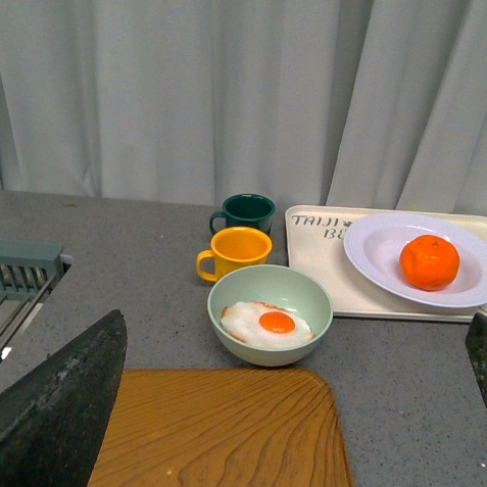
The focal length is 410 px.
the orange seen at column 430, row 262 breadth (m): 0.074
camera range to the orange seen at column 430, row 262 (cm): 52.4
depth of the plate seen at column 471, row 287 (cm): 56.1
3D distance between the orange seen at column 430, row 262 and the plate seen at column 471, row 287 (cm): 8.9
